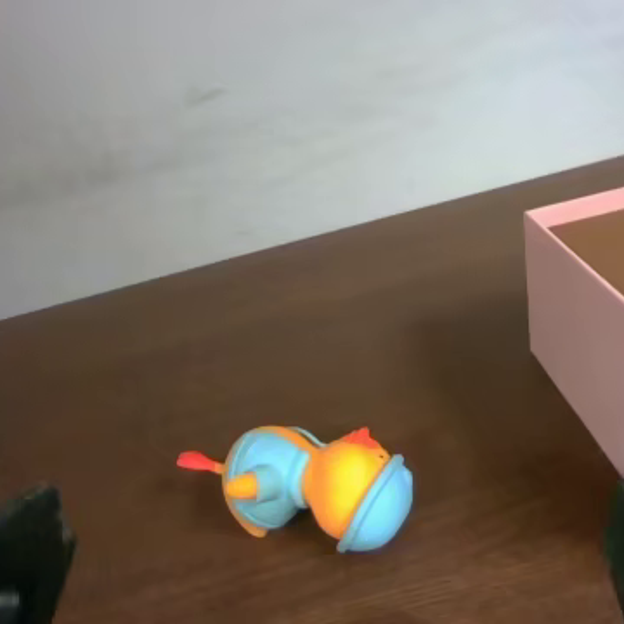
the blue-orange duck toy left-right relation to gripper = left
